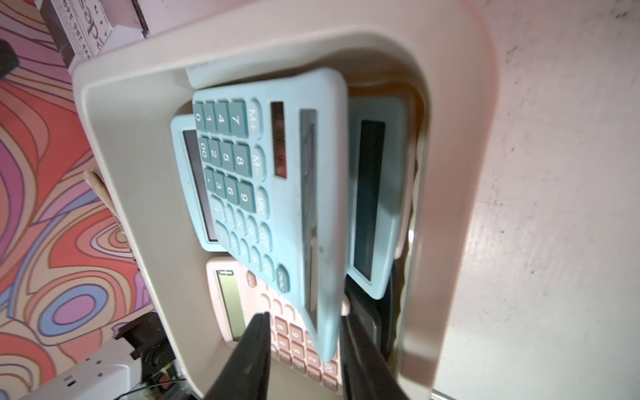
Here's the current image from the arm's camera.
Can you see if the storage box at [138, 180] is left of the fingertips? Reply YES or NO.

YES

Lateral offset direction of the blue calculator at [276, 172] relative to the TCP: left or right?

left

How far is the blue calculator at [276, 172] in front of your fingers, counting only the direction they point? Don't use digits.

four centimetres

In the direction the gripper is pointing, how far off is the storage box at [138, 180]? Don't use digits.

nine centimetres

